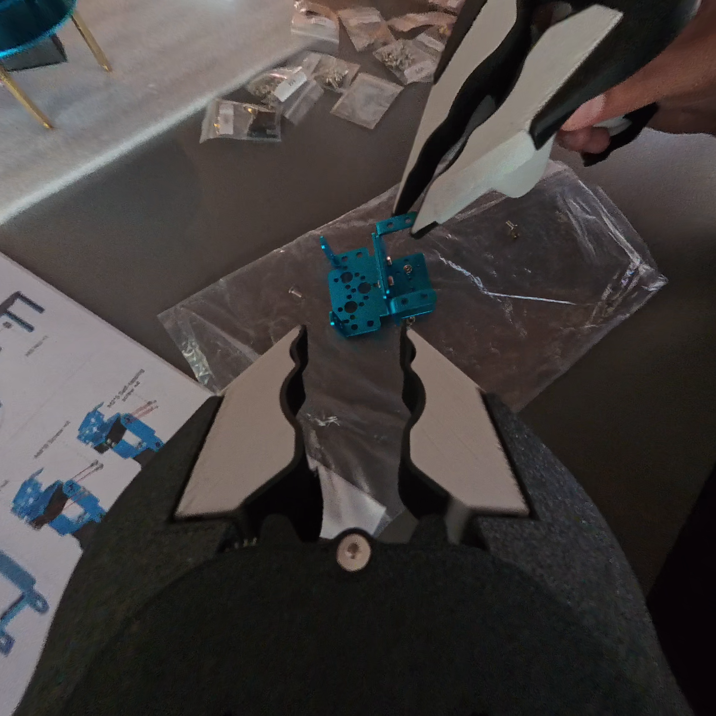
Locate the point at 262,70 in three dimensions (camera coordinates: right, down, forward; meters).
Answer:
(-0.080, -0.243, 0.254)

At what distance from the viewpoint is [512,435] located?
79mm

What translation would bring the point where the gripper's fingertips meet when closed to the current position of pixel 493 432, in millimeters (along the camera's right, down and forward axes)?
(36, 34, -73)

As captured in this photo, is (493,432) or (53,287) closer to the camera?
(493,432)

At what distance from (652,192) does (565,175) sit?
0.071m

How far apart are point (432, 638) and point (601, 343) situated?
0.723 feet

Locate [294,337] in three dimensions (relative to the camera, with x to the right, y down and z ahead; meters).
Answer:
(-0.025, -0.008, 0.121)

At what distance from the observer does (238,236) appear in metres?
0.205

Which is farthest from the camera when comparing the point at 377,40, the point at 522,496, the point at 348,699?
the point at 377,40

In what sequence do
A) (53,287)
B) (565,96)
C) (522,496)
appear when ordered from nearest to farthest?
(522,496)
(565,96)
(53,287)

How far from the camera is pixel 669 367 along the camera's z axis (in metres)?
0.194

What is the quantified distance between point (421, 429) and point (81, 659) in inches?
2.84

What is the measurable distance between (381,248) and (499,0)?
0.382 feet

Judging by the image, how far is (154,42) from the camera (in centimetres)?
25.2

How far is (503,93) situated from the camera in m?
0.156

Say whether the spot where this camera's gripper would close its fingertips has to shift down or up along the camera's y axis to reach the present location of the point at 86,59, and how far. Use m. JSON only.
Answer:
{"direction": "up", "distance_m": 0.225}

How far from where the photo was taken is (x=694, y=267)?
0.722 ft

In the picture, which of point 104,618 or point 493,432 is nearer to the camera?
point 104,618

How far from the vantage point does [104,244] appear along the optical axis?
7.73 inches

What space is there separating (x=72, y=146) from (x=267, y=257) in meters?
0.166

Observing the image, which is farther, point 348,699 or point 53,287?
point 53,287

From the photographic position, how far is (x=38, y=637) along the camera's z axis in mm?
132

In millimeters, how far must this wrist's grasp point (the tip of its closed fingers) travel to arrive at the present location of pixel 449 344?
69

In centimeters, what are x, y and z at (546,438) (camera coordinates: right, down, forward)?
(11.0, 4.7, 17.6)

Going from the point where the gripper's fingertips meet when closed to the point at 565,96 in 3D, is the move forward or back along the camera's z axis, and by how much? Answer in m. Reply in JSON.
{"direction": "back", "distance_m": 0.037}

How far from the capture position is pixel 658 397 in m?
0.188

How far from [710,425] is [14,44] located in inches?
18.80
